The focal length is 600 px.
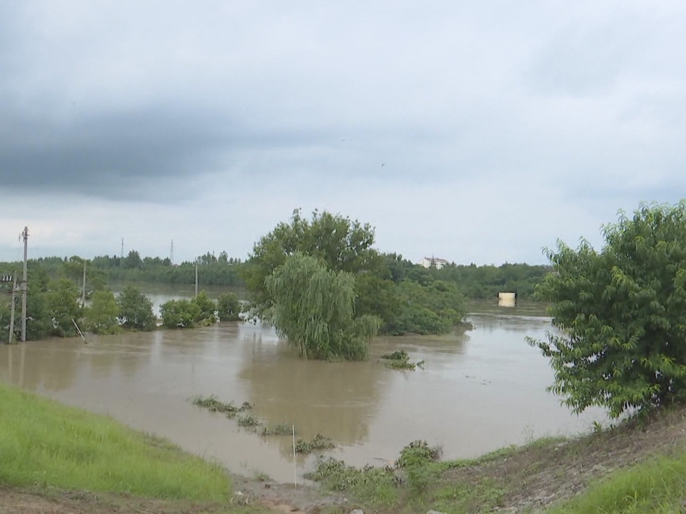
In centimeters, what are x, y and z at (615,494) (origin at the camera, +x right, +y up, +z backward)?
(215, -188, -478)

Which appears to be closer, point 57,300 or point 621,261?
point 621,261

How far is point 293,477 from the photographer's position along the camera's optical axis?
10759 millimetres

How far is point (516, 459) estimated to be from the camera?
9.64m

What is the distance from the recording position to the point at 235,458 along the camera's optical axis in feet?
39.6

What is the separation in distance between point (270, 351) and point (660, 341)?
971 inches

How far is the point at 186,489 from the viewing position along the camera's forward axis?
752 cm

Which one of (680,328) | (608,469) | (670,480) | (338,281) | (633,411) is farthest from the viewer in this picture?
(338,281)

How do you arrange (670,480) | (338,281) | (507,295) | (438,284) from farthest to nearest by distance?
(507,295)
(438,284)
(338,281)
(670,480)

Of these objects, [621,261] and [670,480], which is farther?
[621,261]

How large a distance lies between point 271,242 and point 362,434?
21651 millimetres

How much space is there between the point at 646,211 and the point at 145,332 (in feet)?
116

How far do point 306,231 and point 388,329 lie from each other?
11786 millimetres

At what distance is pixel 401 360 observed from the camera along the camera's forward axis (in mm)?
28562

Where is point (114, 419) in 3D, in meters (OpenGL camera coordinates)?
(-5.67, -4.02, -14.61)

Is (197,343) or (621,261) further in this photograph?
(197,343)

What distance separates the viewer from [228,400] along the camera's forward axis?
1864 cm

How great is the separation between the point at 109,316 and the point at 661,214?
1353 inches

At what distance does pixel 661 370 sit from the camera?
27.2ft

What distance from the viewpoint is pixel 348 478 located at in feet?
33.2

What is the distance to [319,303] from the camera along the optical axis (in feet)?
90.5

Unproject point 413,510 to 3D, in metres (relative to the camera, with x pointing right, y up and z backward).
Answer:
(0.91, -3.28, -7.72)

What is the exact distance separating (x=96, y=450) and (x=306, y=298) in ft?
64.7
